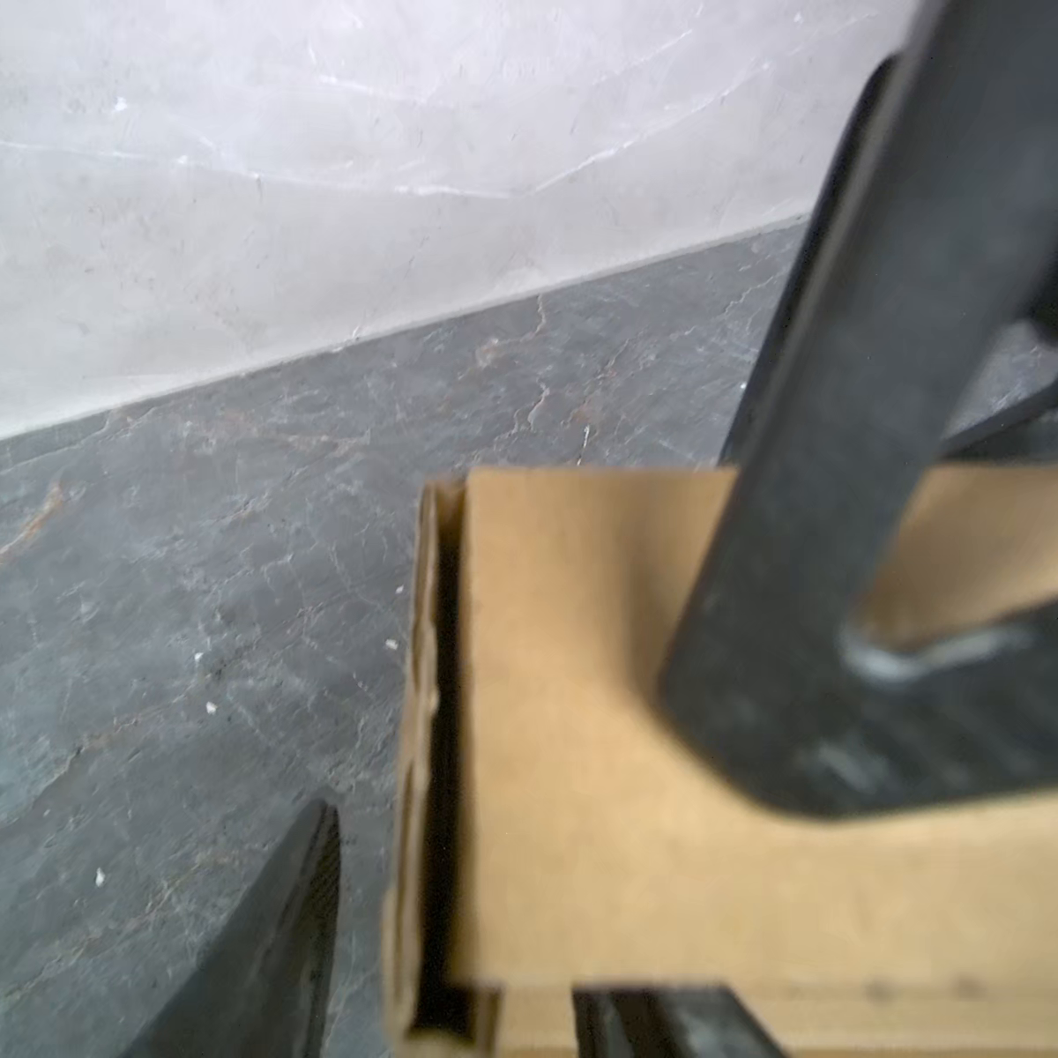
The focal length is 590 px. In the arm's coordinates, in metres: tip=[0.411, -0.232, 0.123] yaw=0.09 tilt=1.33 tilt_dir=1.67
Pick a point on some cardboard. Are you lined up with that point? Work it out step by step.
Cardboard: at (566, 883)
Where the gripper would land, going straight down: (460, 1013)
Error right in the image ≈ 0.013 m
Error up in the image ≈ -0.017 m, after correcting for the viewing angle (in raw pixels, the point is above the landing spot)
Image right, in the arm's axes = (cos(yaw), sin(yaw)) = (cos(0.09), sin(0.09)) = (0.996, 0.090)
Image up, in the arm's axes = (-sin(yaw), cos(yaw)) = (-0.090, 0.996)
Move = error right * image right + error up * image up = 0.013 * (0.996, 0.090) + (-0.017) * (-0.090, 0.996) = (0.014, -0.016) m
Goal = tip + move = (0.411, -0.232) + (0.014, -0.016) = (0.425, -0.248) m
Distance to move = sqrt(0.014^2 + (-0.016)^2) = 0.021 m
Lined up (within 0.02 m)? 0.021 >= 0.02, so no
